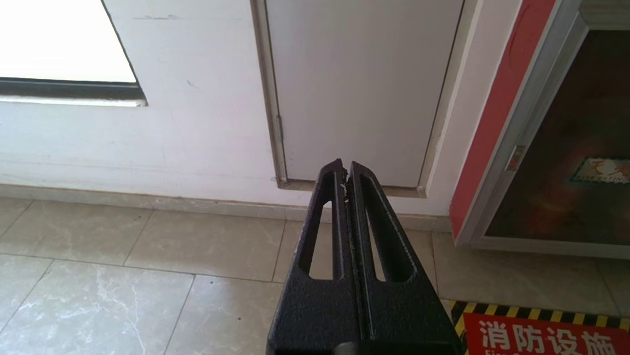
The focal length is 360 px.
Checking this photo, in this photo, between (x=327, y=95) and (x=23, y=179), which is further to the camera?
(x=23, y=179)

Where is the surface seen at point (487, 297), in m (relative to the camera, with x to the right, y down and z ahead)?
(0.611, 0.422, 1.238)

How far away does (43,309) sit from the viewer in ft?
4.169

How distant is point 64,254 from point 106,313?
37.1 centimetres

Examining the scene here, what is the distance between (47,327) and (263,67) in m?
1.171

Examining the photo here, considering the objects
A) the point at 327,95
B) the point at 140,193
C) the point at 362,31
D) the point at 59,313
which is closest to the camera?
the point at 362,31

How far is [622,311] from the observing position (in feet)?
3.867

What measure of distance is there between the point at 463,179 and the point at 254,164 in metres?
0.737

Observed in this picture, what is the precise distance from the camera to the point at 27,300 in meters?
1.298

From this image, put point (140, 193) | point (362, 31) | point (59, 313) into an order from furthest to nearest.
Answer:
point (140, 193), point (59, 313), point (362, 31)

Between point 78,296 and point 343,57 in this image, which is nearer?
point 343,57

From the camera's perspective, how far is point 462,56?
0.981 metres

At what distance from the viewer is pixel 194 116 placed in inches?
47.34

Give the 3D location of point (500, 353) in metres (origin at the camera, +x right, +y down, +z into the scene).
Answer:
(0.592, 0.557, 1.109)

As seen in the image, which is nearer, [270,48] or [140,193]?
[270,48]

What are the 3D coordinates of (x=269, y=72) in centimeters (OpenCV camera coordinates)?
(-13.6, -32.1, 108.9)

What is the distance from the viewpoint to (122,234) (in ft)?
4.889

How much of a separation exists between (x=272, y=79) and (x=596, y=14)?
2.592 feet

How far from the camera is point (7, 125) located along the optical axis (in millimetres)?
1353

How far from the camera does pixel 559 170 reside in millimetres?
945

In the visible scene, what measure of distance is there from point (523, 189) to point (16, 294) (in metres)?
1.798

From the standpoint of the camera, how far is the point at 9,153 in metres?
1.460

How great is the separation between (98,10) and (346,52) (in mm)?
746
